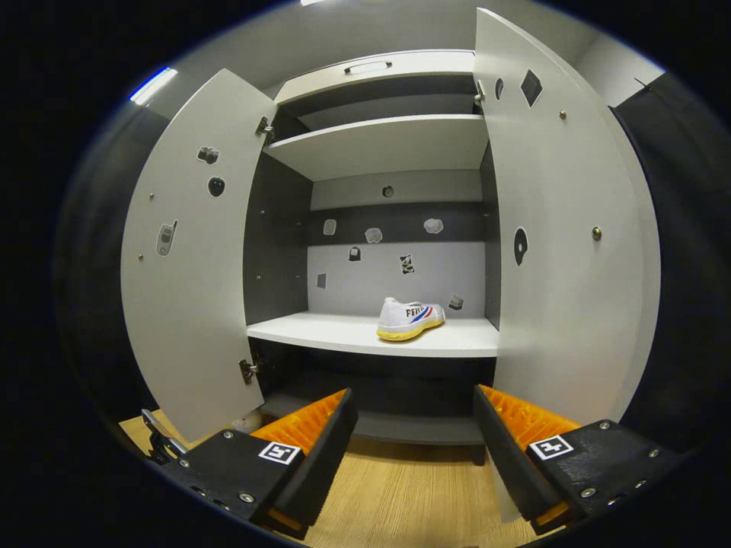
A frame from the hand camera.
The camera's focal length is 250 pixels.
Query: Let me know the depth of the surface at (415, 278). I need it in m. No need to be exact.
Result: 0.65 m
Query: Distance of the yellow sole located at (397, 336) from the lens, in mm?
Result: 380 mm
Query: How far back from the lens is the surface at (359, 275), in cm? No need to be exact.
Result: 69 cm
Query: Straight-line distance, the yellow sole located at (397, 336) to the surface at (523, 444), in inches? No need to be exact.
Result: 13 in
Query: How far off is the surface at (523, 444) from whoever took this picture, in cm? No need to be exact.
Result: 6 cm
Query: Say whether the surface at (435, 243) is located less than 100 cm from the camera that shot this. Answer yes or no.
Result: yes
